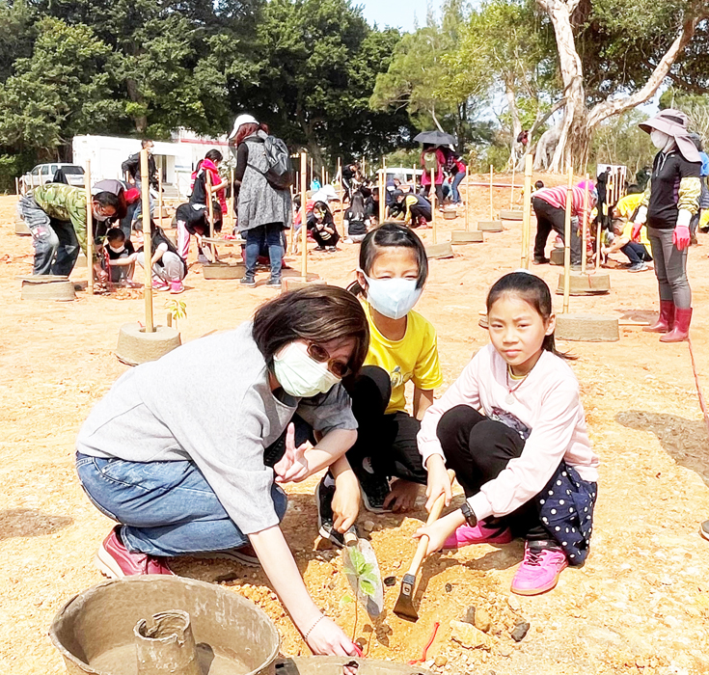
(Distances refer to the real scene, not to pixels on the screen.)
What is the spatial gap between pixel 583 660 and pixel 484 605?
0.30m

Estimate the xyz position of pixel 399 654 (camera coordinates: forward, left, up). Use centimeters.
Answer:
(192, -11, -79)

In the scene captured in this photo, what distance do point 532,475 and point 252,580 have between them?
2.78 feet

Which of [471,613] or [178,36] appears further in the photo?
[178,36]

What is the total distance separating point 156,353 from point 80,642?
287cm

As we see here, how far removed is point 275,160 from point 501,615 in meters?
6.03

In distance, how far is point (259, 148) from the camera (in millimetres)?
7414

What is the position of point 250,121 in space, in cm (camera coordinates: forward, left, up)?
(745, 101, 210)

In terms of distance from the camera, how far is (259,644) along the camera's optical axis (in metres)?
1.68

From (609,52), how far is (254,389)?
1998cm

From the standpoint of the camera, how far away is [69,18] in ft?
94.9

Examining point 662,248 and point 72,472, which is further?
point 662,248

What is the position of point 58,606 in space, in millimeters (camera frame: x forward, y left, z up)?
(2035, 784, -711)

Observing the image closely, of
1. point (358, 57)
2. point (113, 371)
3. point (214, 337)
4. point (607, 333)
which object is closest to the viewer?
point (214, 337)

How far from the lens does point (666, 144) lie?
192 inches

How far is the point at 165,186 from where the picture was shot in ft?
75.5

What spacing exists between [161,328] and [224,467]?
10.5 feet

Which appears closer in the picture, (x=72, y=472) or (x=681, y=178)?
(x=72, y=472)

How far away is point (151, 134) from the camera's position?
2881 cm

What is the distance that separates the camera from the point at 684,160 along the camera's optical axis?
485 cm

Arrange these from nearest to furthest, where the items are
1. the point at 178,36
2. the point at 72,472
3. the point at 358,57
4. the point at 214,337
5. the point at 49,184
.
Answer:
the point at 214,337, the point at 72,472, the point at 49,184, the point at 178,36, the point at 358,57

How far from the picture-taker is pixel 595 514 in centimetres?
261

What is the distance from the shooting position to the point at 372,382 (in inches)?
96.0
